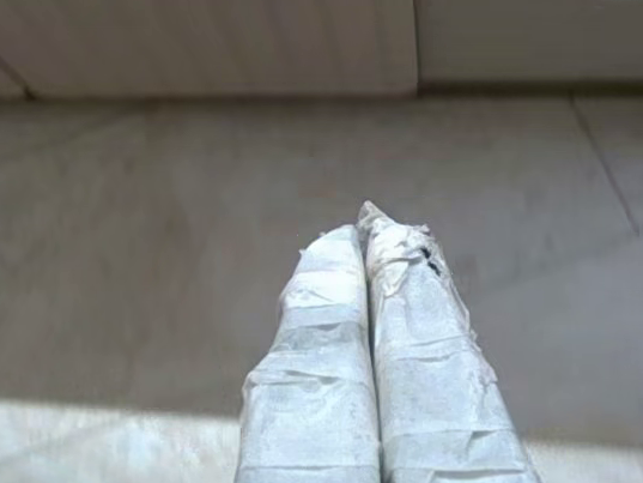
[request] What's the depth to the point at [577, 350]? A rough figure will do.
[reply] 736 mm
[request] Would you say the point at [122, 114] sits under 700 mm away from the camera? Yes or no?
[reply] no
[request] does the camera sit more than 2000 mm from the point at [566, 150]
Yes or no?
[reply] no
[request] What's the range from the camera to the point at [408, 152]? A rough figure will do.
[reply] 834 mm
